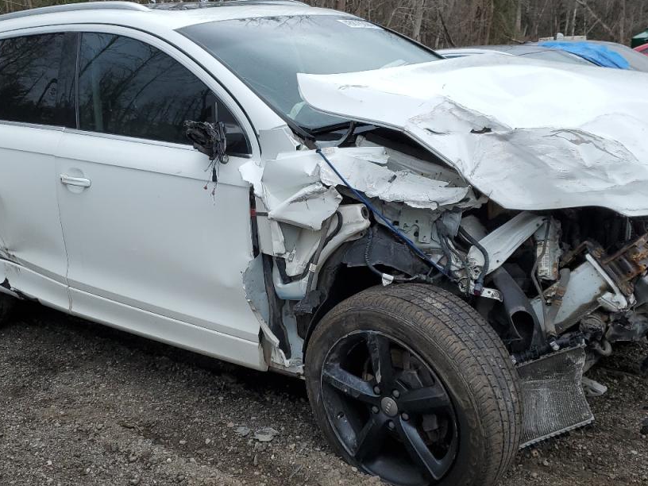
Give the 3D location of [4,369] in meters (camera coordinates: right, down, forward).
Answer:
(-1.78, 0.71, 4.43)

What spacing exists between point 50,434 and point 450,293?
1.99 meters

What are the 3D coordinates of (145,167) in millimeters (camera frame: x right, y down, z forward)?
(-781, -328, 3512)

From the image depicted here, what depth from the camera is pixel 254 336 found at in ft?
11.0

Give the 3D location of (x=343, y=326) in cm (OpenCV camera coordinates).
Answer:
(7, 32, 301)

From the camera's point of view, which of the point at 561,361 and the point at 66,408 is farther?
the point at 66,408

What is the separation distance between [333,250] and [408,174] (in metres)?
0.41

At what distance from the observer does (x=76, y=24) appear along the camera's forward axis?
156 inches

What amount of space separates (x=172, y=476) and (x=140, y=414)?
2.13ft

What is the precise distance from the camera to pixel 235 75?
3.39m

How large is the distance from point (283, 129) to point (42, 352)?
236 cm

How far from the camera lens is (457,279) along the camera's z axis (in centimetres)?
291

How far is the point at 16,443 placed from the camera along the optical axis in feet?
11.8

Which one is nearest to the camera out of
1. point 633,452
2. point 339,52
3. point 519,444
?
point 519,444

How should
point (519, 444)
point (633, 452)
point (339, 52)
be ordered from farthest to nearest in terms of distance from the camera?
1. point (339, 52)
2. point (633, 452)
3. point (519, 444)

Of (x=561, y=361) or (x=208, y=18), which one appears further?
(x=208, y=18)

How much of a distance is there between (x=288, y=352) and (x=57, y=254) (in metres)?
1.46

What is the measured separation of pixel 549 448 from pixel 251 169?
67.7 inches

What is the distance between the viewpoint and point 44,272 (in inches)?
165

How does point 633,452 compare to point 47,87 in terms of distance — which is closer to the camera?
point 633,452

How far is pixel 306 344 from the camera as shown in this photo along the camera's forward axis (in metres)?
3.32

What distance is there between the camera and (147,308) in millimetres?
3704

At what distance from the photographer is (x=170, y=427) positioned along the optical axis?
12.0 ft
